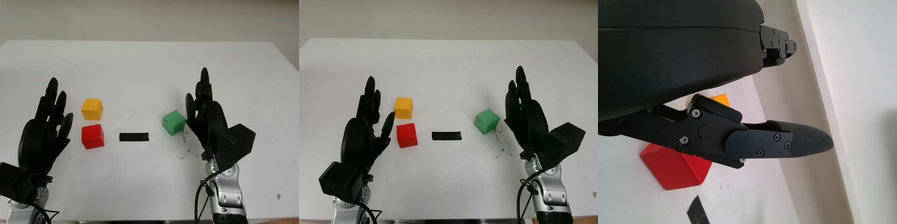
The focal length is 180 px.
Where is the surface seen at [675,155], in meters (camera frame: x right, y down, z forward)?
(-0.062, 0.039, 0.159)

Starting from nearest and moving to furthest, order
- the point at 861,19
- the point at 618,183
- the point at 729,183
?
the point at 618,183 < the point at 729,183 < the point at 861,19

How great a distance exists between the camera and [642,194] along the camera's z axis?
0.157m

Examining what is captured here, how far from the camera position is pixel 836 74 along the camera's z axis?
24.16 inches

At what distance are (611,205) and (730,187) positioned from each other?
0.199 meters

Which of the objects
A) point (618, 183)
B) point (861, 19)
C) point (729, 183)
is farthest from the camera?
point (861, 19)

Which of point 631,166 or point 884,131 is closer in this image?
point 631,166

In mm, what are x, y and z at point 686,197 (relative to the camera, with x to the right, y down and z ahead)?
(-69, 98, 205)

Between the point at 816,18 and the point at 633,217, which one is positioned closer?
the point at 633,217

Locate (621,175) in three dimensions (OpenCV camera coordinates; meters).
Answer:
(-0.100, 0.052, 0.145)

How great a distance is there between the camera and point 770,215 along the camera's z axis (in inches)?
17.49

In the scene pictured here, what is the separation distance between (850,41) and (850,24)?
0.170ft

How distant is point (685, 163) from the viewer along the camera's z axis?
0.162 meters

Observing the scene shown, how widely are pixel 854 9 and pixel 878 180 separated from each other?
1.980 feet

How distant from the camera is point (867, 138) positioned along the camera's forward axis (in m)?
0.643

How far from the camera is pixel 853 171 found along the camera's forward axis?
677mm

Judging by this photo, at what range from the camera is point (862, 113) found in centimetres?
62.8

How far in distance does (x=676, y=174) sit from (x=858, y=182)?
740mm

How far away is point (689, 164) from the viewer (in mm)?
163

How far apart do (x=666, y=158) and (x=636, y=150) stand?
2.8 centimetres

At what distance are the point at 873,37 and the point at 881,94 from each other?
0.186 metres

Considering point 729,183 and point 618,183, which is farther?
point 729,183

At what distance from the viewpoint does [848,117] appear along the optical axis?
637 millimetres
